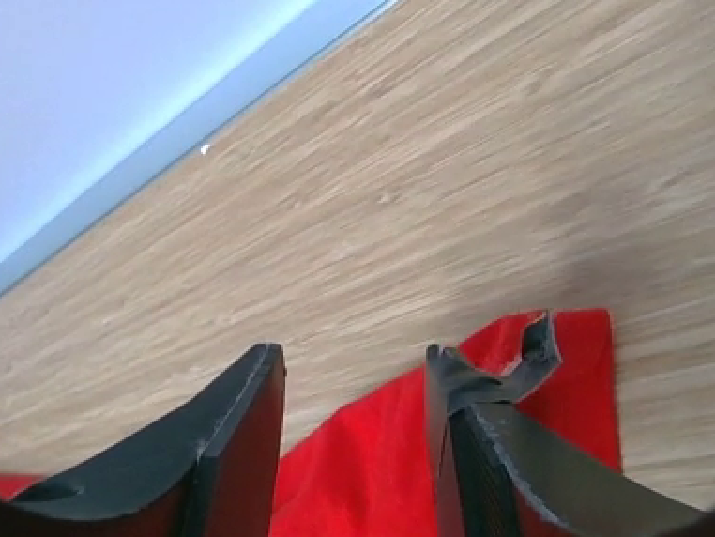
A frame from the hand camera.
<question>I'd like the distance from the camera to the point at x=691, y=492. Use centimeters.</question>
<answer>18.6 cm</answer>
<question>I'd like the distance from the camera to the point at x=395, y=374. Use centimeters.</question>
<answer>26.1 cm</answer>
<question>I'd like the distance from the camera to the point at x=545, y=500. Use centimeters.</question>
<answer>7.6 cm</answer>
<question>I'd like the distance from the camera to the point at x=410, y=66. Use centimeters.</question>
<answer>26.3 cm</answer>
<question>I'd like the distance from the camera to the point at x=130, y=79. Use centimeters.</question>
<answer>34.2 cm</answer>
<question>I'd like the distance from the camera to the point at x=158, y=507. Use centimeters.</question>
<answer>6.7 cm</answer>
